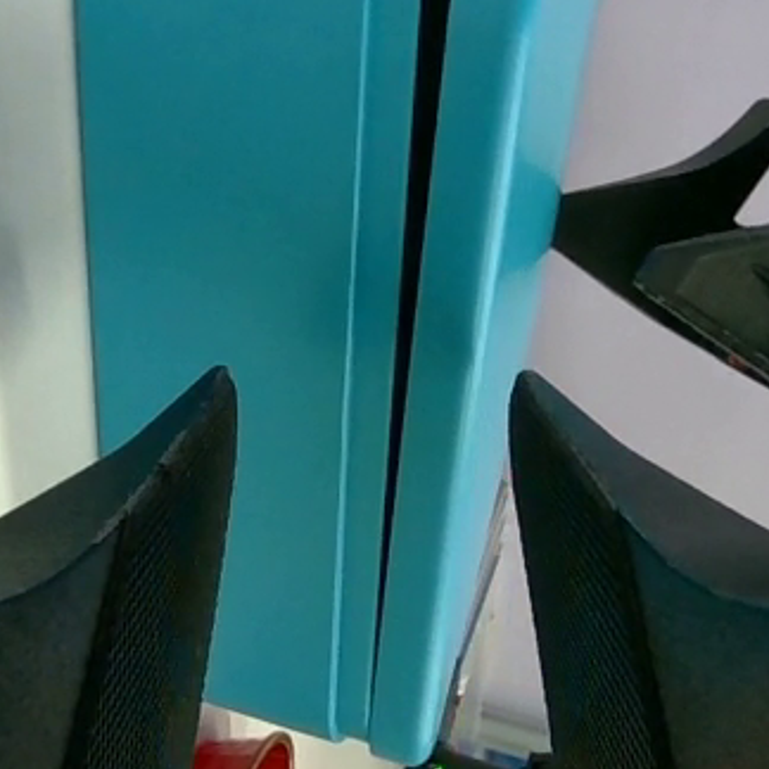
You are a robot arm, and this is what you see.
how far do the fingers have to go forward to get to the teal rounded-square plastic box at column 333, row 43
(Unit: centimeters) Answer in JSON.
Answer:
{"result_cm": 4.0}
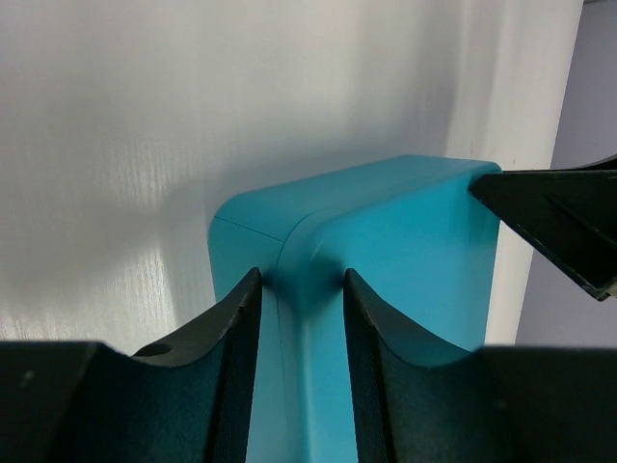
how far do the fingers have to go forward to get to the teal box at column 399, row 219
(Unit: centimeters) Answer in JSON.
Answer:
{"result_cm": 2.7}
